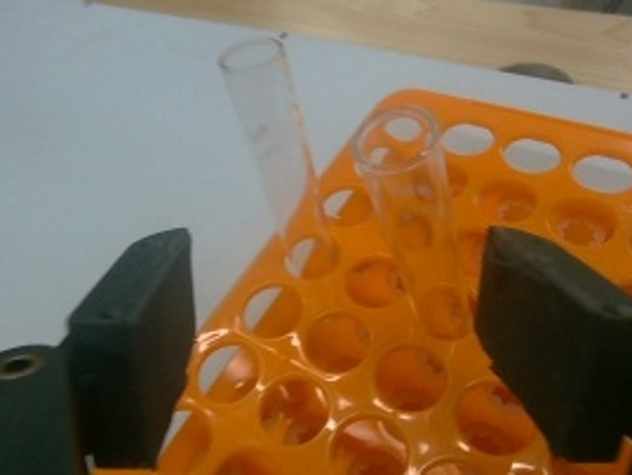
- Determine whether the faint tube at column 254, row 64 is wider than 2.8 centimetres. (yes/no)
- No
- What's the camera's distance to the faint tube at column 254, row 64?
- About 11.3 centimetres
